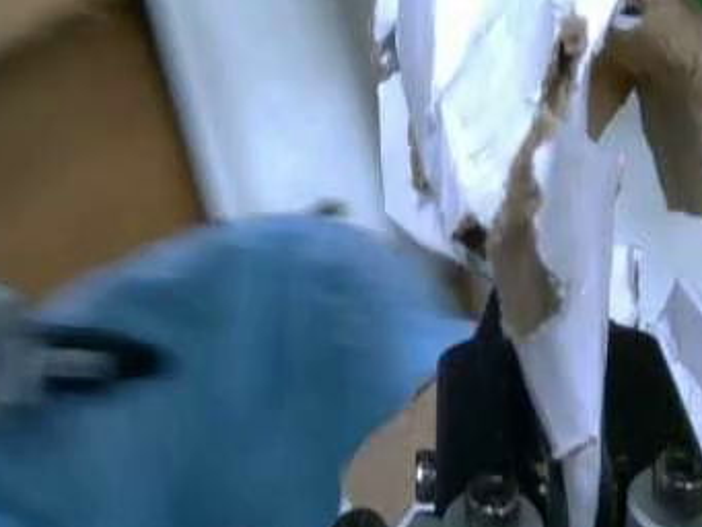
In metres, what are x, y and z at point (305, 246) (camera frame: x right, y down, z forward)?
(-0.019, -0.006, 0.310)

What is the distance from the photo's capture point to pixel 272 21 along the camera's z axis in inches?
27.99

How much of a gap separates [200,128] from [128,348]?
46.6 cm

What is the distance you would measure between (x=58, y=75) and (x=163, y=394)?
20.90 inches

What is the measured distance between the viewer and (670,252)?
0.460 metres

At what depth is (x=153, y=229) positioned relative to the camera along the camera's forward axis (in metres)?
0.873

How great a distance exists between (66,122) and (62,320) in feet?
1.671

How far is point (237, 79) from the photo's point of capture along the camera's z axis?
29.25 inches

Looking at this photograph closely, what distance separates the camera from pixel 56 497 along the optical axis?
310 mm

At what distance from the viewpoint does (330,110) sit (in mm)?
735

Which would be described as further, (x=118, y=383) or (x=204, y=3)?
(x=204, y=3)

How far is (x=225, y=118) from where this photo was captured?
0.763 m

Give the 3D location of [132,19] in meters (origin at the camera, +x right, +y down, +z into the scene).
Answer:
(-0.241, -0.205, 0.813)

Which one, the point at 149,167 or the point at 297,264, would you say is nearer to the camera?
the point at 297,264

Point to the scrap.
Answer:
(521, 85)

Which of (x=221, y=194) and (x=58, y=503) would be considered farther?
(x=221, y=194)

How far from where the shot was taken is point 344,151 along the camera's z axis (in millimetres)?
750
